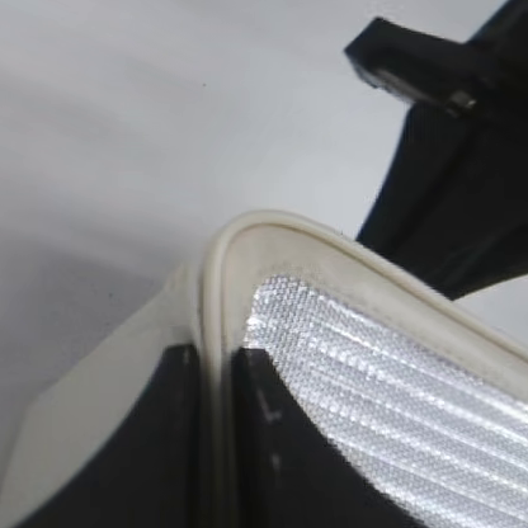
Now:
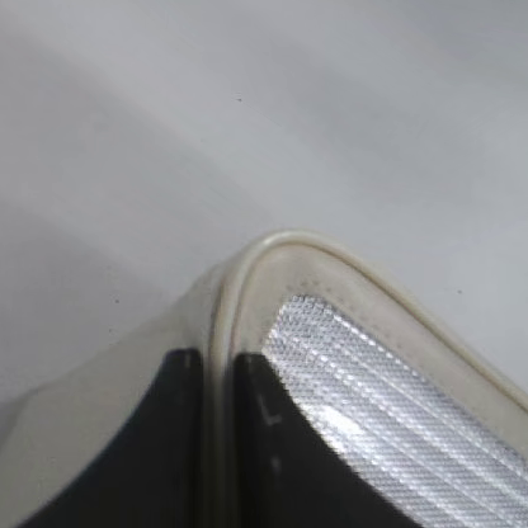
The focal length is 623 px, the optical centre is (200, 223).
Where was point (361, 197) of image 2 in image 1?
[321, 171]
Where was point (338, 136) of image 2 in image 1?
[290, 116]
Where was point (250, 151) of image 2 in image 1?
[206, 145]
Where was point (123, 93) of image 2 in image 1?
[71, 108]
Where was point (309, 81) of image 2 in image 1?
[254, 68]
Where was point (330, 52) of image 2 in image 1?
[271, 36]
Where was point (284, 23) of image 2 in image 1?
[222, 14]
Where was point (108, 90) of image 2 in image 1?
[56, 108]
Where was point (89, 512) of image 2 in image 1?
on the gripper
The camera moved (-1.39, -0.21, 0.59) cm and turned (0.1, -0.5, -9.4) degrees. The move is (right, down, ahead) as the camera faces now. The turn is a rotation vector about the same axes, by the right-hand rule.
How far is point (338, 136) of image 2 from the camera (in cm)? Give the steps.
Same point in image 1: (290, 116)
Lens distortion: small
Without the rotation = (290, 116) rotated by (-0.1, 0.5, 9.4) degrees = (312, 134)
Parallax in x = 312 − 338 = -26 px
Pixels from centre = 312 − 200 = 112 px
Depth = (focal length × move right − pixels from centre × move ahead) / parallax = (623 × (-1.39) − 112 × 0.59) / (-26) = (-865.97 − 66.08) / (-26) = -932.05 / (-26) = 35.8 cm
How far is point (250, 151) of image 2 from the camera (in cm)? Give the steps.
Same point in image 1: (206, 145)
Lens distortion: small
Without the rotation = (206, 145) rotated by (-0.1, 0.5, 9.4) degrees = (224, 149)
Parallax in x = 224 − 250 = -26 px
Pixels from centre = 224 − 200 = 24 px
Depth = (focal length × move right − pixels from centre × move ahead) / parallax = (623 × (-1.39) − 24 × 0.59) / (-26) = (-865.97 − 14.16) / (-26) = -880.13 / (-26) = 33.9 cm
